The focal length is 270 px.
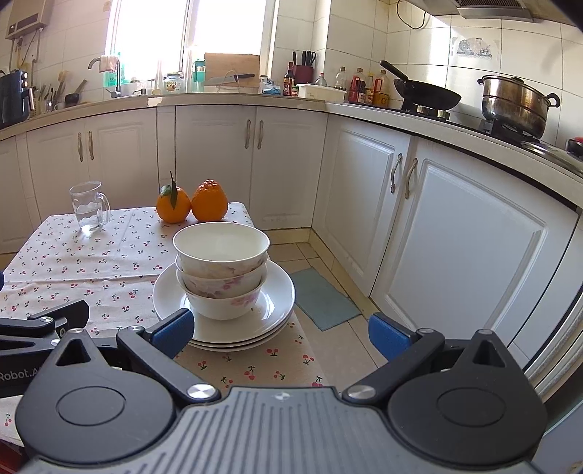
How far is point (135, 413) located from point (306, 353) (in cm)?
29.2

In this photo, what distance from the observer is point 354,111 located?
97.8 cm

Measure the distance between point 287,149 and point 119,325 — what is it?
1.20 meters

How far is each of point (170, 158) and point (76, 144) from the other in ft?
1.66

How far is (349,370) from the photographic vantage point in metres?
0.90

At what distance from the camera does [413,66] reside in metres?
1.18

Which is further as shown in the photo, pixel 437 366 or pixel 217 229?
pixel 217 229

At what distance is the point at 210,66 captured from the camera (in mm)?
1288

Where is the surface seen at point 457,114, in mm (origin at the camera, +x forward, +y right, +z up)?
(989, 847, 657)

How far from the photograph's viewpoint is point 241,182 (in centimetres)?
133.4

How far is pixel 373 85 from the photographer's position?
4.546ft

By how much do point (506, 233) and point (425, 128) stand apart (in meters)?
0.37

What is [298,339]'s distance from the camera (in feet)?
1.09

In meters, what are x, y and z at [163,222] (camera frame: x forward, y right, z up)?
(0.566, -0.267, 0.063)

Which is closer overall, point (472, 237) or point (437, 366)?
point (437, 366)

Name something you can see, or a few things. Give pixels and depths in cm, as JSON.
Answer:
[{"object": "green floor mat", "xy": [324, 299], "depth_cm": 121.8}]

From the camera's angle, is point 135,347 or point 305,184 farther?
point 305,184

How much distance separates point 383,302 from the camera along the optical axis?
101.0 cm
